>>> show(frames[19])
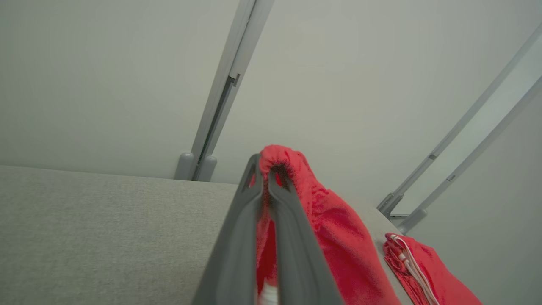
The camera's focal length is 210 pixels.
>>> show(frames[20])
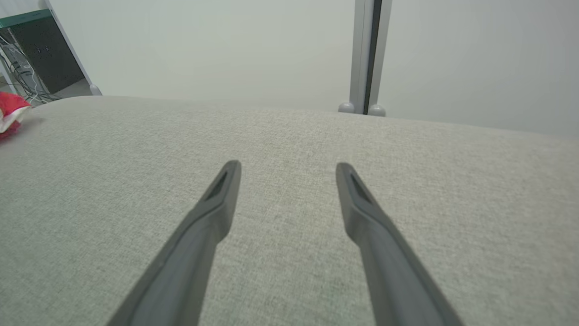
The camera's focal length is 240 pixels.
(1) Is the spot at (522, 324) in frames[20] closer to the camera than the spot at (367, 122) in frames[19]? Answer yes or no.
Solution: Yes.
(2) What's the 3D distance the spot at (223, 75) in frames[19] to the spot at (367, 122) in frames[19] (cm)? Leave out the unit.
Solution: 53.3
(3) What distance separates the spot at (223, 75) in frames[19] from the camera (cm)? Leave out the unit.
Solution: 49.9
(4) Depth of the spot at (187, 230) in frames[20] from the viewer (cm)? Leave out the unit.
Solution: 7.3
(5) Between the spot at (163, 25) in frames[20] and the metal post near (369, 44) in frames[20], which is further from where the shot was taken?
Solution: spot at (163, 25) in frames[20]
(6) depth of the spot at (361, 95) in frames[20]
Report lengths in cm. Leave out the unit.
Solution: 55.2
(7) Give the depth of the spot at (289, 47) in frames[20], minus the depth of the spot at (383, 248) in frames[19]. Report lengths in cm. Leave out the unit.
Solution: 14.3
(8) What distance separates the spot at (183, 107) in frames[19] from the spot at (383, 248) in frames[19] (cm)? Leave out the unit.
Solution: 53.6
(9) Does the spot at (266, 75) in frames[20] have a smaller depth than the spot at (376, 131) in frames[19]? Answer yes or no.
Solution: Yes.
